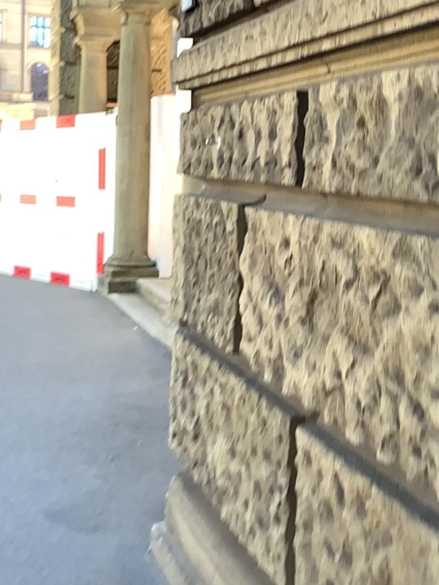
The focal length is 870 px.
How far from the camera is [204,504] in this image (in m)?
3.01

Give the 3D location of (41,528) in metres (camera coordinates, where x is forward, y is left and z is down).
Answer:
(3.64, 0.72, 0.95)

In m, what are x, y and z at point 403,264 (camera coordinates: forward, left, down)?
(1.59, -0.34, -0.05)

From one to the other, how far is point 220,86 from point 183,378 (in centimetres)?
113

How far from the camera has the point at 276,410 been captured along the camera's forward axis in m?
2.27

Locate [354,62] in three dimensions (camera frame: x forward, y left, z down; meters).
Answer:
(1.87, -0.30, -0.51)

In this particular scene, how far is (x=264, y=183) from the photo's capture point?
2.32 meters

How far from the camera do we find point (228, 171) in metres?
2.57

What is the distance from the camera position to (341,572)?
190 centimetres

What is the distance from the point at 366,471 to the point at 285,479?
0.44 meters

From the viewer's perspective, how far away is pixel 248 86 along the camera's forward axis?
2.38 m

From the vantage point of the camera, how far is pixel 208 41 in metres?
2.70

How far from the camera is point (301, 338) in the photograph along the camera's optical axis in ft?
6.84

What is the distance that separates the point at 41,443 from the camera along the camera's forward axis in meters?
4.68
